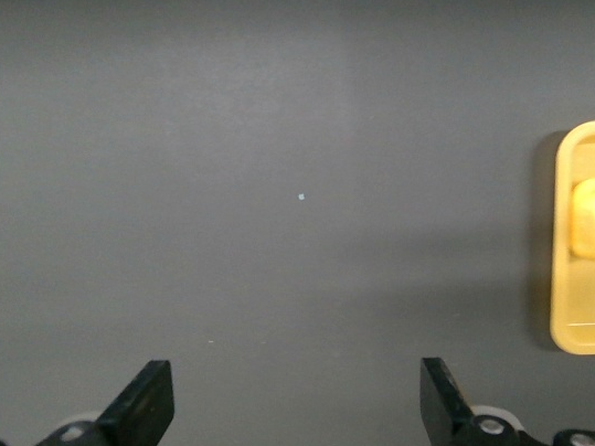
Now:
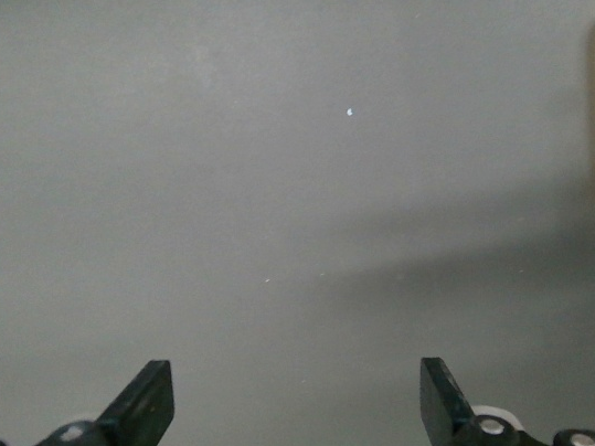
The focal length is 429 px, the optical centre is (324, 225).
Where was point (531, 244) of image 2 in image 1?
[464, 338]
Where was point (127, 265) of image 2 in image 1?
[84, 309]
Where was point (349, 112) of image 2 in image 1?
[301, 196]
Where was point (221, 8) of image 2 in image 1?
[193, 91]
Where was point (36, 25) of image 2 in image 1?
[29, 89]
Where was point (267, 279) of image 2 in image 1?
[211, 339]
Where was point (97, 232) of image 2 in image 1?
[61, 276]
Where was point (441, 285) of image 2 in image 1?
[374, 366]
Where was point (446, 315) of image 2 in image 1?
[377, 395]
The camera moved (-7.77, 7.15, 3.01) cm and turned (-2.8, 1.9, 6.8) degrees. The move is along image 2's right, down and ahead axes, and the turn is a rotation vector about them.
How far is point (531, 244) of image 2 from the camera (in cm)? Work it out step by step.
Same point in image 1: (464, 338)
Lens distortion: small
Corrected for the turn = (464, 338) rotated by (2.8, -1.9, -6.8) degrees = (458, 299)
Disparity in x = 458 - 531 = -73 px
Pixels from centre = 458 - 324 = 134 px
Depth = (focal length * move right - pixels from centre * move ahead) / disparity = (429 * (-7.77) - 134 * 3.01) / (-73) = (-3333.33 - 403.34) / (-73) = -3736.67 / (-73) = 51.2 cm
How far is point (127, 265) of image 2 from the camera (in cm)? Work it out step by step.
Same point in image 1: (84, 309)
Lens distortion: small
Corrected for the turn = (84, 309) rotated by (2.8, -1.9, -6.8) degrees = (78, 318)
Disparity in y = 318 - 265 = 53 px
Pixels from centre = 318 - 225 = 93 px
Depth = (focal length * move down - pixels from centre * move ahead) / disparity = (429 * 7.15 - 93 * 3.01) / 53 = (3067.35 - 279.93) / 53 = 2787.42 / 53 = 52.6 cm
